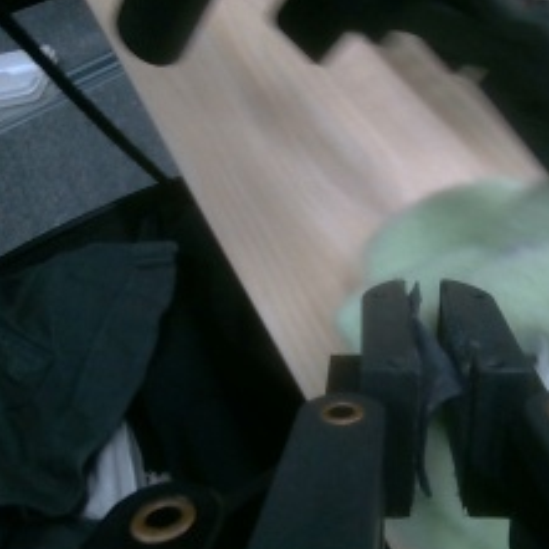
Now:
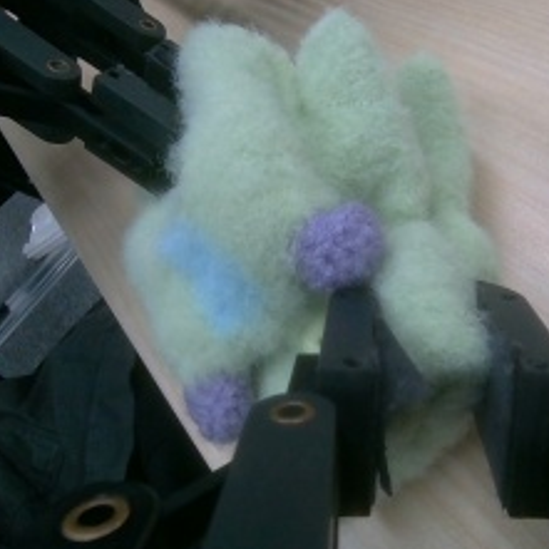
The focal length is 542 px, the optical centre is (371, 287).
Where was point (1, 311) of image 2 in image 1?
out of view
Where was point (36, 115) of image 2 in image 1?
moved
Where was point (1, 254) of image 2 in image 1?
out of view
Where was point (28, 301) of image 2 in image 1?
out of view
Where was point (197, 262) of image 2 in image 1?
hidden
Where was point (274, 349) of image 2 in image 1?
hidden
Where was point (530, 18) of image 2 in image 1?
out of view
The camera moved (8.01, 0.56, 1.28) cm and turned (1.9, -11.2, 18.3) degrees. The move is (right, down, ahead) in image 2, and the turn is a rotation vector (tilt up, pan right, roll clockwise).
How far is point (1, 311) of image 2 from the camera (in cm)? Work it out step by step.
Match in image 1: out of view, so can't triangulate
Depth ≈ 128.1 cm
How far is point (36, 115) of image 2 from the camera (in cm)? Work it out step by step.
Match in image 1: it moved, so can't triangulate
Depth ≈ 13.8 cm
